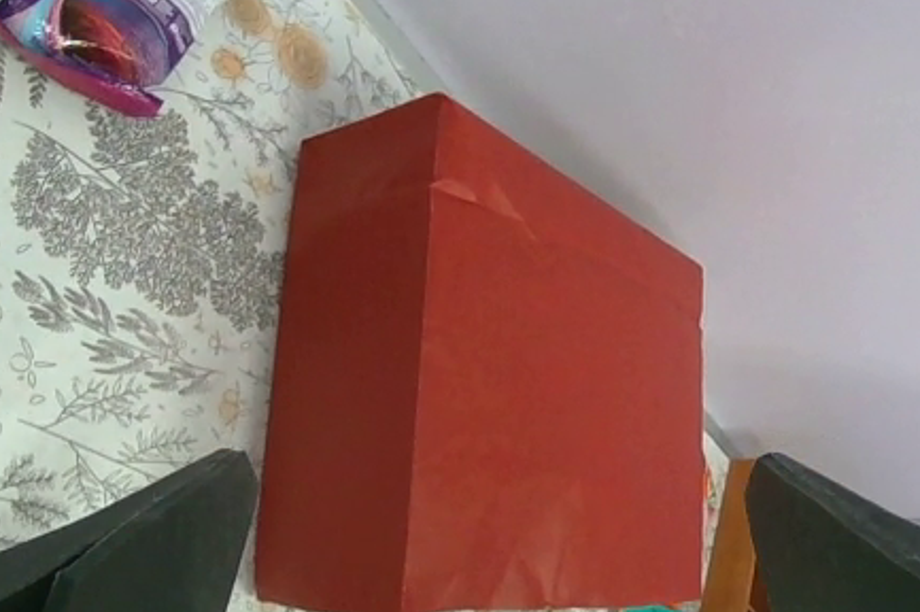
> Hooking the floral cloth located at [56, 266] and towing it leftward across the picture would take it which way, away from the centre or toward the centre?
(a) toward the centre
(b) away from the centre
(b) away from the centre
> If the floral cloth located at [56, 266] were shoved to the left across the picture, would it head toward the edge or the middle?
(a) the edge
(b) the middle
(a) the edge
